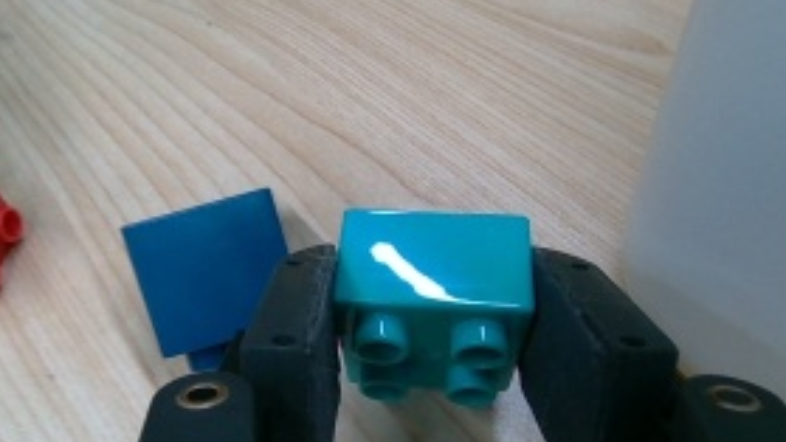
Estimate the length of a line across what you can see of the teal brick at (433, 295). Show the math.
Real size ≈ 2.9 cm
Edges: (430, 387), (437, 213)
Size in the image = sqrt((437 - 430)^2 + (387 - 213)^2) = 174 px
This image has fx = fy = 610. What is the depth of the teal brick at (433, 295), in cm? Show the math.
Distance = focal length * real size / size in the image = 610 * 2.9 / 174 = 10.2 cm
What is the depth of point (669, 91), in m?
0.094
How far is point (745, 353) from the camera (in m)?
0.100
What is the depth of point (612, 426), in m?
0.073
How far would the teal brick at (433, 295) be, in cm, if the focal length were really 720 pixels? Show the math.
Distance = focal length * real size / size in the image = 720 * 2.9 / 174 = 12.0 cm
